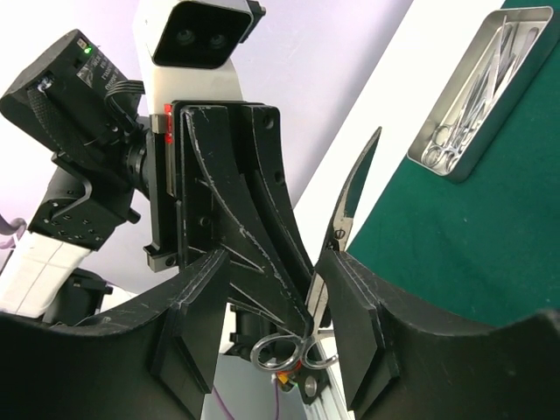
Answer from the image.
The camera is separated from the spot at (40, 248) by 0.305 m.
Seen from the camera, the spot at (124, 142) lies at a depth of 0.233 m.
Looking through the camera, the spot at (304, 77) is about 0.671 m away.
